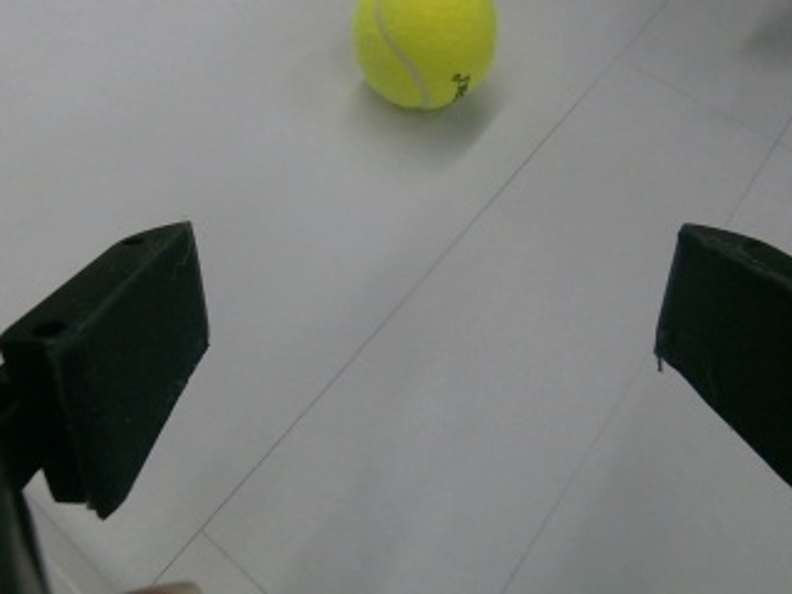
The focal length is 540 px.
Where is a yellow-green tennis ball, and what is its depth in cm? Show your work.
Pixel: (426, 40)
Edges: (357, 54), (491, 54)
Size in the image = 491 - 357 = 134 px
Physical size ≈ 6.0 cm
Depth = focal length × physical size / size in the image = 540 × 6.0 / 134 = 24.2 cm
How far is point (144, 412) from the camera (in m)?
0.08
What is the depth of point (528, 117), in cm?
27.3
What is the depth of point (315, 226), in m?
0.24
